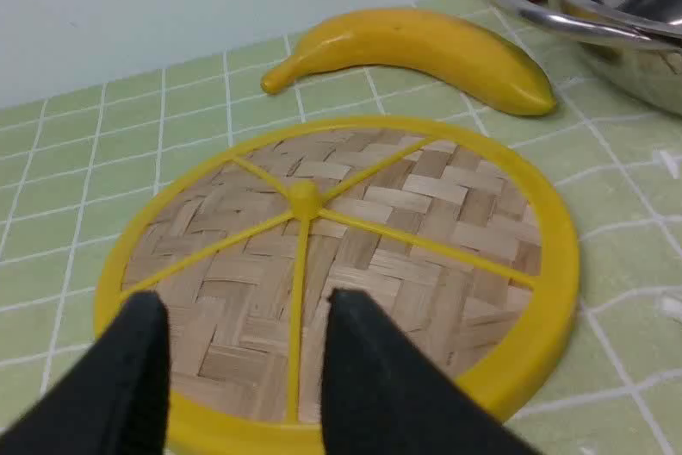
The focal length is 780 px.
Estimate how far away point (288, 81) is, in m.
0.495
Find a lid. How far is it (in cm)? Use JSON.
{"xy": [337, 266], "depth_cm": 32.4}
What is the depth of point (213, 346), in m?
0.315
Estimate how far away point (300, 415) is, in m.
0.282
